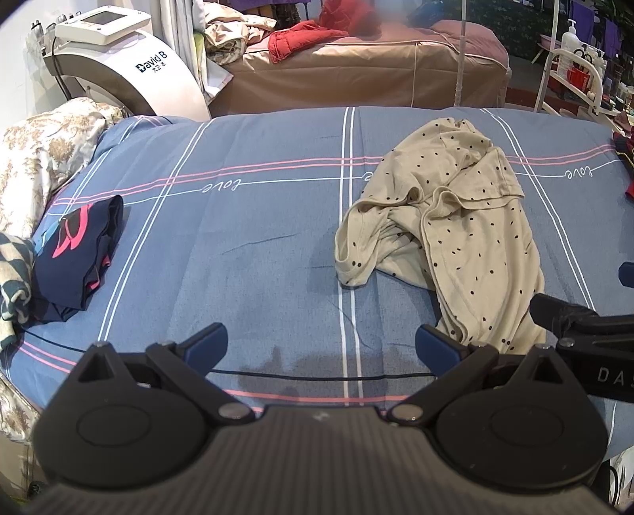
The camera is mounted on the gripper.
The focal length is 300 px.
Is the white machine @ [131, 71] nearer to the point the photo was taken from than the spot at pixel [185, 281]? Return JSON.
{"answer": false}
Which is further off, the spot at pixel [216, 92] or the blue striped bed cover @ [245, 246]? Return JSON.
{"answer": "spot at pixel [216, 92]"}
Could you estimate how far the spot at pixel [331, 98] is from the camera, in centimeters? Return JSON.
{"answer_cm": 110.8}
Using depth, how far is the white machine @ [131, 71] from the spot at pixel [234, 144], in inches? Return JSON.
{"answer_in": 23.7}
